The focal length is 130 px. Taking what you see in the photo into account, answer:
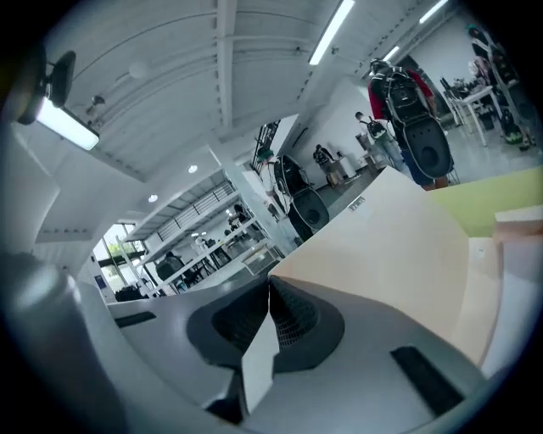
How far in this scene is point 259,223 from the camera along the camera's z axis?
2069 millimetres

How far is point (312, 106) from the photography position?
2.839 m

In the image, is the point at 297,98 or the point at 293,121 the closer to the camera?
the point at 297,98

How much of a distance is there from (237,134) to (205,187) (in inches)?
55.72

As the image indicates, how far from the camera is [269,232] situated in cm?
206.9

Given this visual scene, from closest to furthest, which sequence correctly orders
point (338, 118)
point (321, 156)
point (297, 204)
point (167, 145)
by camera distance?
point (297, 204) → point (167, 145) → point (338, 118) → point (321, 156)

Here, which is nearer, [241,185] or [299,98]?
[241,185]

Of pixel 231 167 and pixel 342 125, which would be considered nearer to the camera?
pixel 231 167

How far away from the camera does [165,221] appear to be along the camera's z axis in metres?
1.869

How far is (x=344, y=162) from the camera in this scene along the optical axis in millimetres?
3671

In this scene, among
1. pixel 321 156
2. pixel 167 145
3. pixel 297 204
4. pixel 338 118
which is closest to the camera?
pixel 297 204

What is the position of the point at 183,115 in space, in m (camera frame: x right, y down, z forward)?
(-1.346, -1.511, 1.422)

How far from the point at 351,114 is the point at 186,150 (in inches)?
169.90

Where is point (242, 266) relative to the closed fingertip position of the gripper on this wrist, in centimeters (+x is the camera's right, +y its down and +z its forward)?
(-38.0, 61.9, 146.0)

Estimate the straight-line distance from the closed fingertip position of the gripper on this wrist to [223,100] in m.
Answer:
2.428

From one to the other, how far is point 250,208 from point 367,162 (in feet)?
11.758

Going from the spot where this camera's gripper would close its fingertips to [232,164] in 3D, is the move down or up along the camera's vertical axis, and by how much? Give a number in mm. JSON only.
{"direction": "up", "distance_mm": 941}

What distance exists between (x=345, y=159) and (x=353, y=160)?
0.368 m

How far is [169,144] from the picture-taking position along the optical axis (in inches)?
67.35

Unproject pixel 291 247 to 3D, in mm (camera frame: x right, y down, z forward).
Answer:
(325, 560, 2103)

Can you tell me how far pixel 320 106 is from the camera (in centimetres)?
328.4

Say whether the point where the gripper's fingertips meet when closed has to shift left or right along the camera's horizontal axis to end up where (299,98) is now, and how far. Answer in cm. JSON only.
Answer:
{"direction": "right", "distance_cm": 70.3}

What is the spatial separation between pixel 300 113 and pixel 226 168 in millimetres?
2599

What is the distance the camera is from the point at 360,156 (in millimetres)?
3385

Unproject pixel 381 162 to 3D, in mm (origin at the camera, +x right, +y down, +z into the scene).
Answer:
(3129, -1506, 2857)

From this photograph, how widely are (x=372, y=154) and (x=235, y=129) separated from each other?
3.741 metres

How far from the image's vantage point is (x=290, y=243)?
210.6cm
